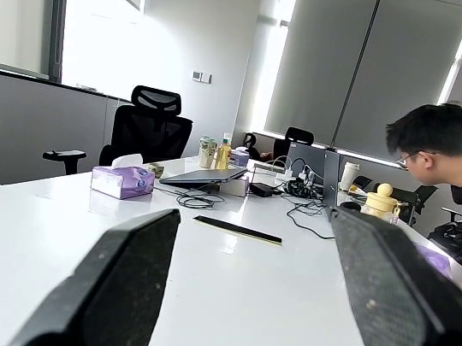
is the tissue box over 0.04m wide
yes
